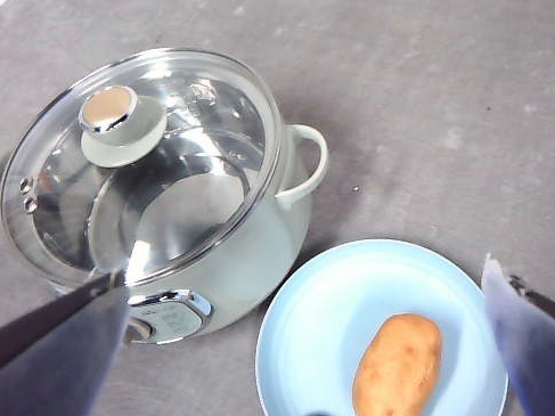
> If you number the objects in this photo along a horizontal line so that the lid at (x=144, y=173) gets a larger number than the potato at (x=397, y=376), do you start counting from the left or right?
right
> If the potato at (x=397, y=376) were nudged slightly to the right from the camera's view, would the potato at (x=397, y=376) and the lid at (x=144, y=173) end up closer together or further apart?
further apart
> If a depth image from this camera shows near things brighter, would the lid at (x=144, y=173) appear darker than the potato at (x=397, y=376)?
yes
